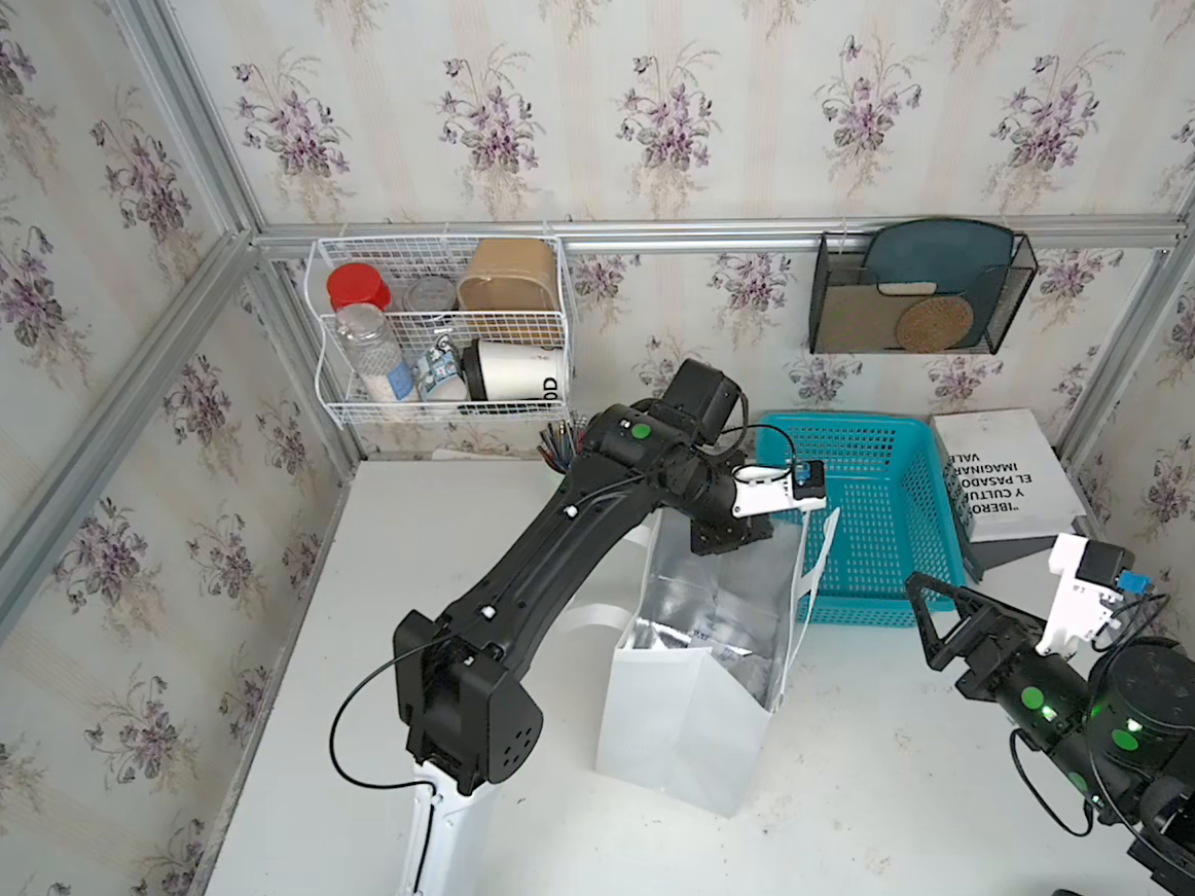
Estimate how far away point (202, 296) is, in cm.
84.5
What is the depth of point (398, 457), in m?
1.260
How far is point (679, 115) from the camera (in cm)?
89.2
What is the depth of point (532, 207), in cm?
96.9
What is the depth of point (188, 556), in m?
0.877
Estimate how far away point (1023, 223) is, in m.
0.974
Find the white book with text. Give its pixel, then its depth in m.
(1011, 480), 1.087 m
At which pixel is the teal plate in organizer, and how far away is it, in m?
(946, 258), 0.945 m
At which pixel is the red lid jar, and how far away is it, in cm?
(351, 283), 94.0 cm
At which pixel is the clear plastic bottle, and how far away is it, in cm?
(371, 356), 93.3 cm
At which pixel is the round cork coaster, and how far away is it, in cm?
(925, 324), 99.3 cm
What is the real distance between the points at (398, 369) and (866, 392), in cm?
69.8
